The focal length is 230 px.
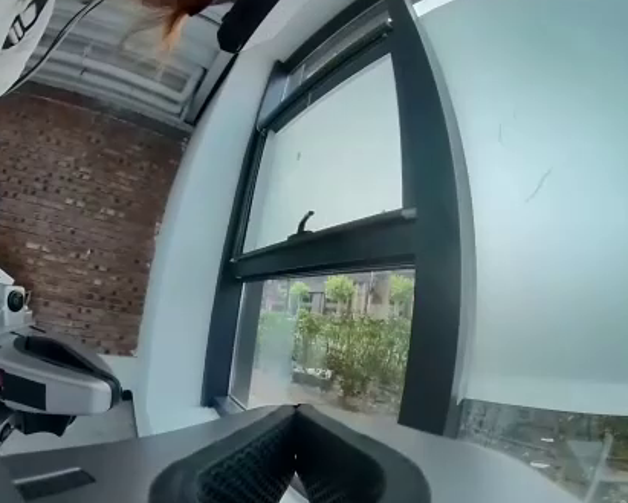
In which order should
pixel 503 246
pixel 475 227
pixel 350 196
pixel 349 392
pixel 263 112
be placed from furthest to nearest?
pixel 263 112
pixel 350 196
pixel 349 392
pixel 475 227
pixel 503 246

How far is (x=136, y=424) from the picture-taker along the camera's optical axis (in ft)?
3.07

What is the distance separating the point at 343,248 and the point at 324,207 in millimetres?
192

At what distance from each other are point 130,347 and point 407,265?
2.09 metres

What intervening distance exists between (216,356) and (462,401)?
95.7 cm

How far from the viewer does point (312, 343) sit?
26.08 inches

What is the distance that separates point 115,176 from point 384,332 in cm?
230.0

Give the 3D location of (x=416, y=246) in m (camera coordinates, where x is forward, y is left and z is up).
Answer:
(0.395, -0.181, 0.011)

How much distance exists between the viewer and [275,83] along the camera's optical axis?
1.41m

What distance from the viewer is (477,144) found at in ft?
1.47

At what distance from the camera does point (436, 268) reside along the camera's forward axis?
1.173 feet

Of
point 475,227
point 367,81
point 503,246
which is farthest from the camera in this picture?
point 367,81

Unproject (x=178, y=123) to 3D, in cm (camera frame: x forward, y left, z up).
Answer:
(198.0, 131.0, 131.3)

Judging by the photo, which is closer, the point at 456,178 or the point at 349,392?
the point at 456,178

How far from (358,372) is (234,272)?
0.73m

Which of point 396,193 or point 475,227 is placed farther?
point 396,193

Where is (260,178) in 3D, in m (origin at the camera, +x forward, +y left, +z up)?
(1.153, 0.267, 0.377)

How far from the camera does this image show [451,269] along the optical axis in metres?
0.34

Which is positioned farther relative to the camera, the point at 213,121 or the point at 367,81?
the point at 213,121

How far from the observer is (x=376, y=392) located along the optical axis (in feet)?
1.51

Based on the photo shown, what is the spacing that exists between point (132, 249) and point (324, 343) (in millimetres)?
1845

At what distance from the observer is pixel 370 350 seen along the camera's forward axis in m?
0.51

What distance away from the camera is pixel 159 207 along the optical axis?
5.980ft
